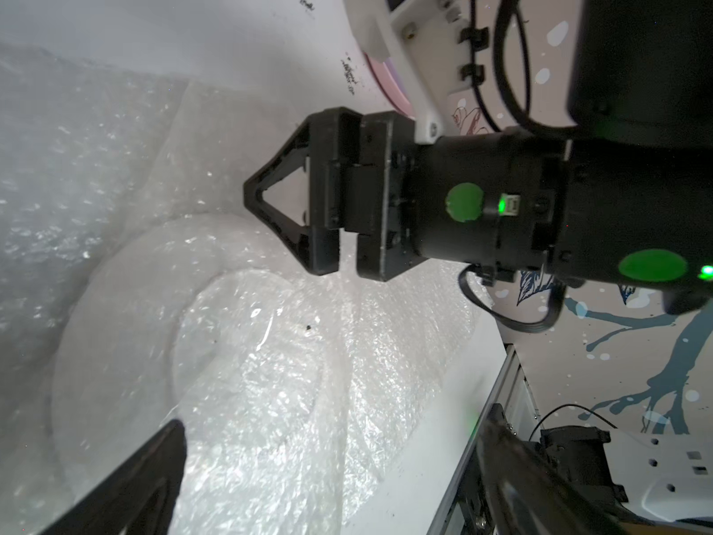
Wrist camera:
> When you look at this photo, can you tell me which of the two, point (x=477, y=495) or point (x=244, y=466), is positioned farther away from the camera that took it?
Point (x=477, y=495)
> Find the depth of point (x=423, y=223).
Around 14.0 centimeters
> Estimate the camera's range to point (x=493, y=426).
Around 9.3 centimeters
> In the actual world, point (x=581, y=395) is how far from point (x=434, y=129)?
Around 69.9 centimeters
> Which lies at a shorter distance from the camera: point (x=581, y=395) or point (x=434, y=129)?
Point (x=434, y=129)
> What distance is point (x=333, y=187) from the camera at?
Around 12.8 centimeters
